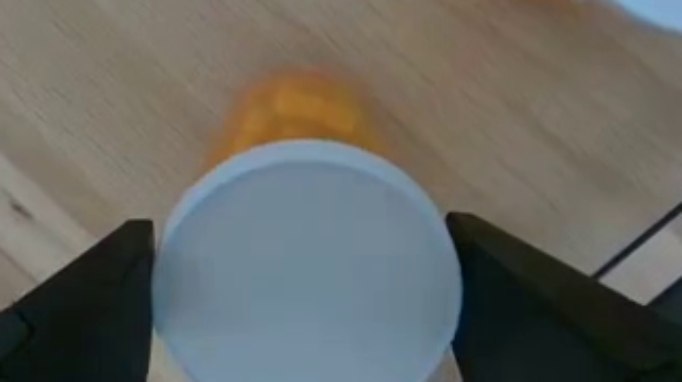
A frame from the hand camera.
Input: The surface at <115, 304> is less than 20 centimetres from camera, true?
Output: Yep
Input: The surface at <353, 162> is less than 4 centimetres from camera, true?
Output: Nope
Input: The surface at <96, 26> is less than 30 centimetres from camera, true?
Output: Yep
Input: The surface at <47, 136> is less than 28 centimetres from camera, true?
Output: Yep
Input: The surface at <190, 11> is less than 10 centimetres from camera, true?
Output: Nope
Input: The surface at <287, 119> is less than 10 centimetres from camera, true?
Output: Nope
